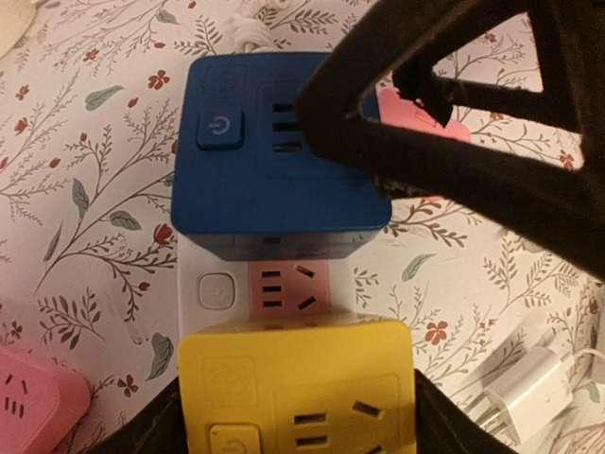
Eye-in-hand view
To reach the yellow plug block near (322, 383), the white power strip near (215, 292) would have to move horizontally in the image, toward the right.
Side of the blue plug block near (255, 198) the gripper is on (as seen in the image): right
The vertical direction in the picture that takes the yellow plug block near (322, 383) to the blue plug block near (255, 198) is up.
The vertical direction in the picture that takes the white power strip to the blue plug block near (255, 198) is up.
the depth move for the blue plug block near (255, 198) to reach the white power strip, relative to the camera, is farther
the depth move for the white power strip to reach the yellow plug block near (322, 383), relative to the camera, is closer
